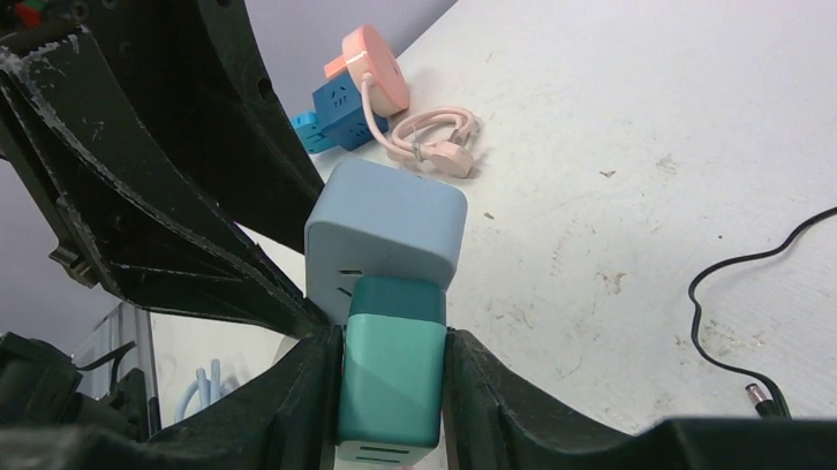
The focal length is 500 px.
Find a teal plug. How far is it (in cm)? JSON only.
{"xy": [389, 421], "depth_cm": 12.1}
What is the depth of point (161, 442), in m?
0.07
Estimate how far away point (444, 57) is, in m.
0.62
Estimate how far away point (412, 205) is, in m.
0.14
